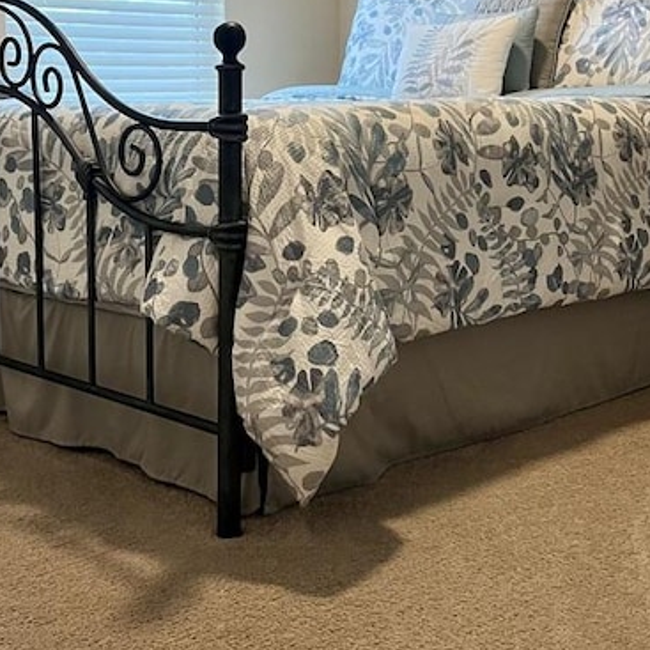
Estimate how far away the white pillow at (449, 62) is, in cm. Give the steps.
Endpoints: (400, 57), (509, 57)
Actual size ≈ 30.7 cm
Size in the image = 509 − 400 = 109 px
Focal length ≈ 1100 px
Depth = focal length × actual size / size in the image = 1100 × 30.7 / 109 = 309.8 cm
